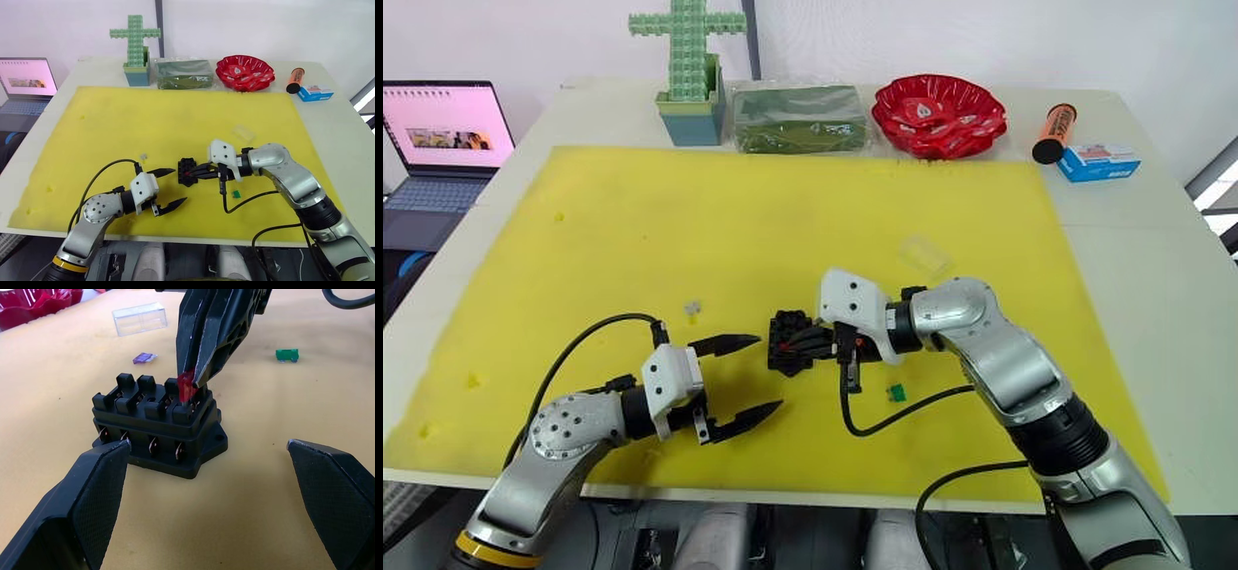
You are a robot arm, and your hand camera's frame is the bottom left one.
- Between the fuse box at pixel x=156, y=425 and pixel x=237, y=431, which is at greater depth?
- pixel x=237, y=431
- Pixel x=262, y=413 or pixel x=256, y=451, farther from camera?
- pixel x=262, y=413
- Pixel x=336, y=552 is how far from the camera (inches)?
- around 2.7 inches
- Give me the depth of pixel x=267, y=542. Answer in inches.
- around 3.6 inches
